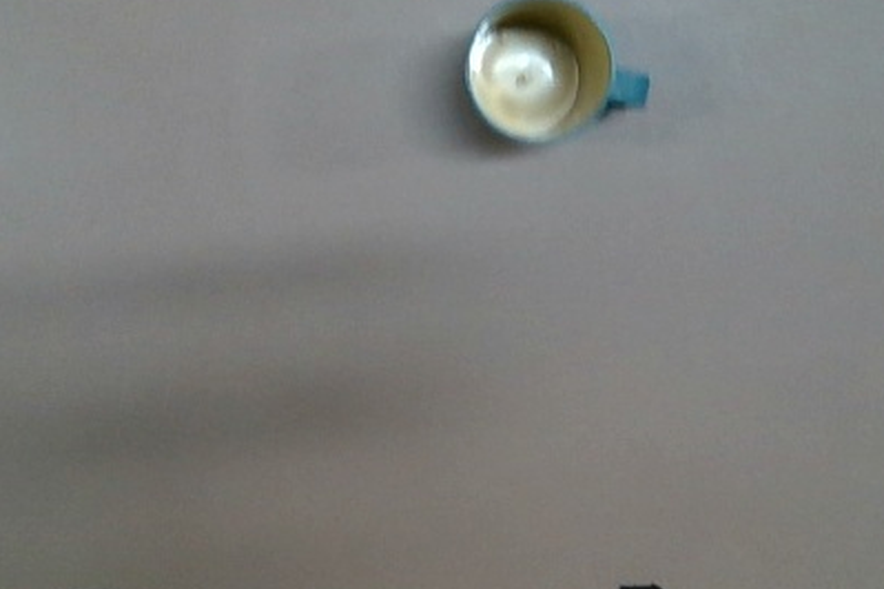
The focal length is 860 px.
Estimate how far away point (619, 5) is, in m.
0.554
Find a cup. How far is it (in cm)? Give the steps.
Pixel: (541, 74)
Endpoints: (470, 92), (607, 41)
Size in the image = √((607 - 470)² + (92 - 41)²) = 146 px
Physical size ≈ 8.9 cm
Distance from the camera = focal length · physical size / size in the image = 860 · 8.9 / 146 = 52.4 cm
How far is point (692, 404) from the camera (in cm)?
59.9
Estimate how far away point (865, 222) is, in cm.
57.4
